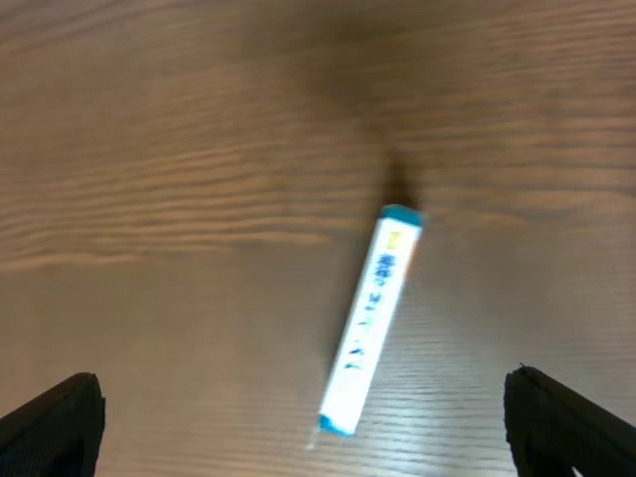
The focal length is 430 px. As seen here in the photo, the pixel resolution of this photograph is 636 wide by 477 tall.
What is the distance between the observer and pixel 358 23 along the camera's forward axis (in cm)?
31.4

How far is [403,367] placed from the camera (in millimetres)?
311

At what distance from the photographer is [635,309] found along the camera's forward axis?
27.8cm

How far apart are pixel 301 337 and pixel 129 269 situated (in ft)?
0.513

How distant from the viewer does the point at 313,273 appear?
1.066 feet

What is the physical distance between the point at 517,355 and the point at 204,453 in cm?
25.3

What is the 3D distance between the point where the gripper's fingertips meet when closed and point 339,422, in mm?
161

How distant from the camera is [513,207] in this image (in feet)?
0.963

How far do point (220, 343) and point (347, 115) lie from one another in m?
0.202

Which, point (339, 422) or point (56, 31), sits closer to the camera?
point (339, 422)

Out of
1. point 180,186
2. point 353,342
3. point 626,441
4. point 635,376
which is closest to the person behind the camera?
point 626,441

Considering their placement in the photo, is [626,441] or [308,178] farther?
[308,178]

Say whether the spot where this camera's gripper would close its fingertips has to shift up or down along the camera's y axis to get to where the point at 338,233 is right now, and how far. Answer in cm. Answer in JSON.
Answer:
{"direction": "up", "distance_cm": 3.7}

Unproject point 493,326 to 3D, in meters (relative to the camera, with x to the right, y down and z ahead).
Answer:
(0.122, 0.061, 0.297)

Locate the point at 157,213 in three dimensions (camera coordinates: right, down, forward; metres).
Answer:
(-0.132, -0.020, 0.353)

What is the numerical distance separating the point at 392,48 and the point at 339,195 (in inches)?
4.42

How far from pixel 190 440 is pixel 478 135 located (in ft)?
1.065

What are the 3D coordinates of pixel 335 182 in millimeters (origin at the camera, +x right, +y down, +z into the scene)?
(13, -42, 320)

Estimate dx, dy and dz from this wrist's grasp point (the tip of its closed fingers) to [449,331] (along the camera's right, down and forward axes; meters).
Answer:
(0.094, 0.032, 0.209)

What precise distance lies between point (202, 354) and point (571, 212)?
11.47 inches

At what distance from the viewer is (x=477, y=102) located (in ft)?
0.975

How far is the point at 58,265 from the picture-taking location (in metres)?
0.374

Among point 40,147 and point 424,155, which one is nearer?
point 424,155

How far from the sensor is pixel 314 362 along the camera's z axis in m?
0.325

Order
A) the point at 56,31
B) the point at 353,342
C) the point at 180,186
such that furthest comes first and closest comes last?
the point at 56,31
the point at 180,186
the point at 353,342

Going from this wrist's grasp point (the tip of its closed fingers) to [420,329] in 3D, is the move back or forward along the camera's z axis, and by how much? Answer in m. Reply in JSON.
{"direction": "forward", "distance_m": 0.213}

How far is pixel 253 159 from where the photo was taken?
0.334 meters
